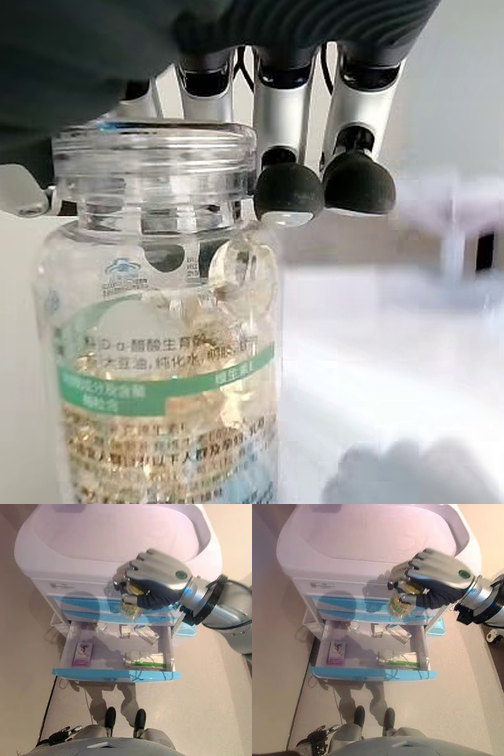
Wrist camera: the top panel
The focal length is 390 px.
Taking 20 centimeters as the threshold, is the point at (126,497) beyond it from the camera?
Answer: nope
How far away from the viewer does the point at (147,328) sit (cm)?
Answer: about 7.4 centimeters
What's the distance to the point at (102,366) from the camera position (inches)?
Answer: about 2.9 inches
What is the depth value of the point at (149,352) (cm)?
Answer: about 7.3 centimeters
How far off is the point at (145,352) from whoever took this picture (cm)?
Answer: about 7.3 centimeters
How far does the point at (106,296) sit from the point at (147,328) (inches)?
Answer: about 0.4 inches
